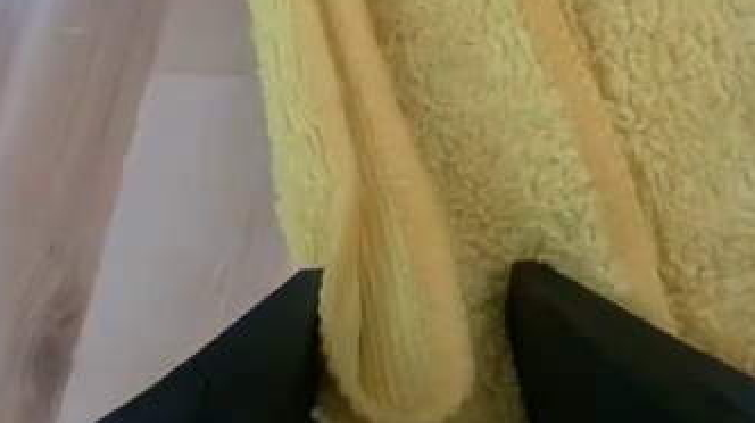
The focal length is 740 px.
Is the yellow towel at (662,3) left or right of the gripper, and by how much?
Roughly 0.038 m to the right for the yellow towel at (662,3).
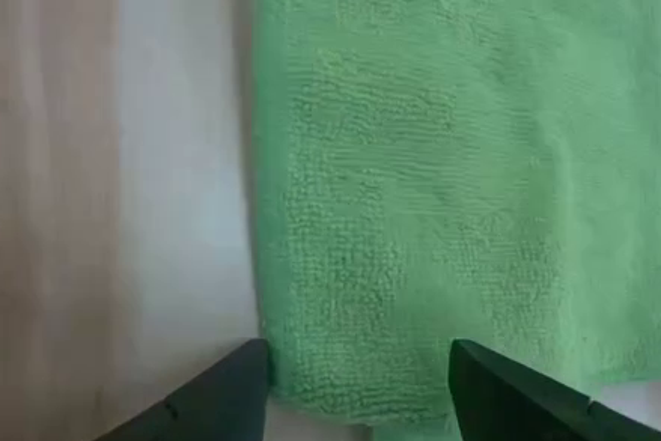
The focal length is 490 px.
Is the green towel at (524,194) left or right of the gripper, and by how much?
Roughly 0.050 m to the right for the green towel at (524,194).
